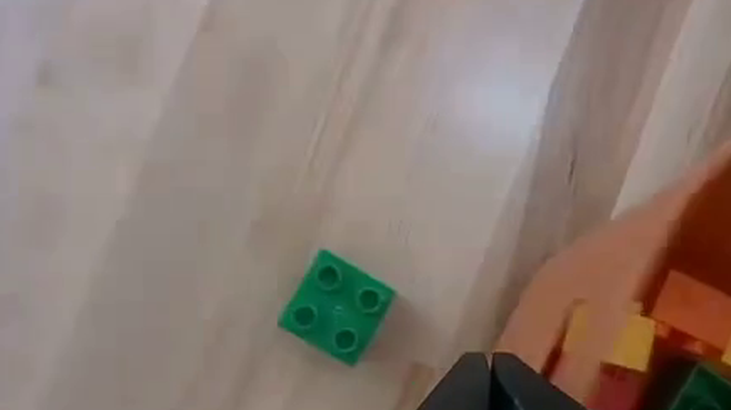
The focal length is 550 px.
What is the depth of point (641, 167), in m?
0.231
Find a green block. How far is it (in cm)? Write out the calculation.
Position in the image: (336, 306)
Endpoints: (299, 285), (377, 331)
Apparent size = √((377 - 299)² + (331 - 285)²) = 91 px
True size ≈ 3.2 cm
Depth = focal length · true size / apparent size = 550 · 3.2 / 91 = 19.3 cm
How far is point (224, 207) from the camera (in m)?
0.206
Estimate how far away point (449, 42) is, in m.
0.217
